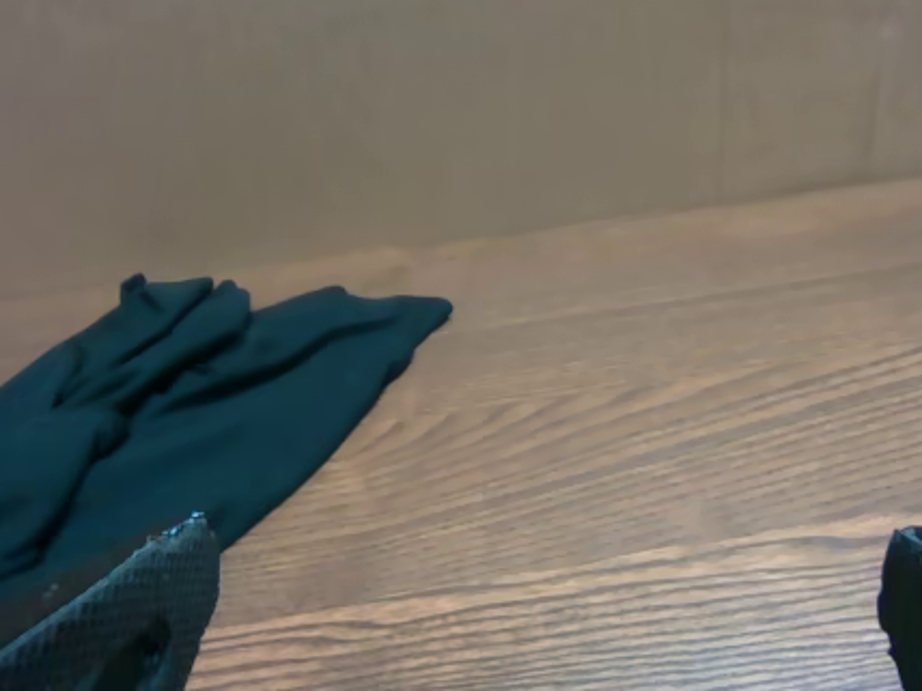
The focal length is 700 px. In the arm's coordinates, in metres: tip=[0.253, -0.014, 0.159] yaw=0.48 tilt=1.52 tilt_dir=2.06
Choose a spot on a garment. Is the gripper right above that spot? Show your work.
Garment: pixel (186, 410)
Spot straight below the gripper: below the picture
Gap right in the picture ≈ -0.226 m
Gap up in the picture ≈ 0.256 m
Picture right, in the arm's axes = (cos(yaw), sin(yaw)) = (cos(0.48), sin(0.48)) = (0.887, 0.462)
Picture up, in the arm's axes = (-sin(yaw), cos(yaw)) = (-0.462, 0.887)
Move = gap right × picture right + gap up × picture up = -0.226 × (0.887, 0.462) + 0.256 × (-0.462, 0.887) = (-0.319, 0.123) m
New position = tip + move = (0.253, -0.014) + (-0.319, 0.123) = (-0.066, 0.109) m
Length of the move = √((-0.319)² + 0.123²) = 0.342 m
Lined up (within 0.02 m)? 0.342 ≥ 0.02, so no
